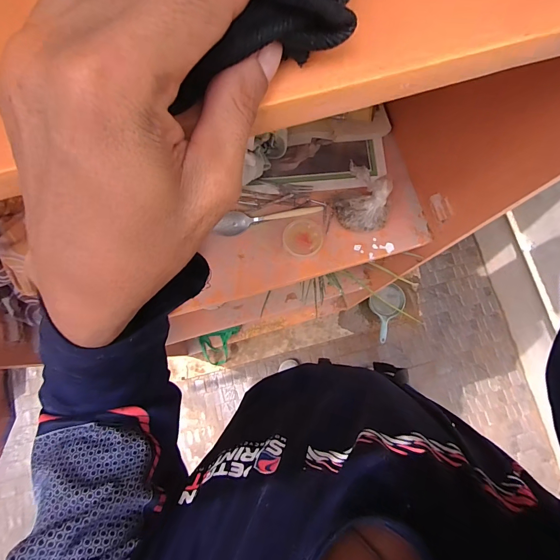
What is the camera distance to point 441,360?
4.693 ft

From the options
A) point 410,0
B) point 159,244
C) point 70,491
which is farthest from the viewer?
point 70,491

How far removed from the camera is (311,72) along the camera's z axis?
0.147 metres

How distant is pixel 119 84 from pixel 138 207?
0.035 meters

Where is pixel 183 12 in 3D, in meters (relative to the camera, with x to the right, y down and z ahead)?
(-0.026, -0.074, 0.096)

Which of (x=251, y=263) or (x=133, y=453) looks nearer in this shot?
(x=133, y=453)

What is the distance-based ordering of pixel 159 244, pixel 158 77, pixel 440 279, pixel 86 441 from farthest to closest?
1. pixel 440 279
2. pixel 86 441
3. pixel 159 244
4. pixel 158 77

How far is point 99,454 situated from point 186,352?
1143 mm

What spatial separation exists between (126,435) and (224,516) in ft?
0.337

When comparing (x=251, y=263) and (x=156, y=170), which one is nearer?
(x=156, y=170)

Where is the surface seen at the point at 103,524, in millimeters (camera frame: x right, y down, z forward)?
(-120, 166, 236)

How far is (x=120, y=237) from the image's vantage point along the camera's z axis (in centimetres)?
11.5

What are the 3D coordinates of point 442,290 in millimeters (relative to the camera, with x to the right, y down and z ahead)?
(698, 45, 1495)

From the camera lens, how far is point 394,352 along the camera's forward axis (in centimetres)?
142.0

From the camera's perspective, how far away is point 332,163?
597mm

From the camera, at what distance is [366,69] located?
0.150 meters

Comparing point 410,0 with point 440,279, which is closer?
point 410,0

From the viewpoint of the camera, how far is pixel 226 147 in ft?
0.417

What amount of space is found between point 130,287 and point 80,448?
210 mm

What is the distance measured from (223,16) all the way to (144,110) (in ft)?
0.126

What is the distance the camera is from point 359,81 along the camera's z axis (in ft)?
0.488

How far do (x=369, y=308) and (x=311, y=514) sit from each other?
1.282m

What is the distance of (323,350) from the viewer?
1.412 meters
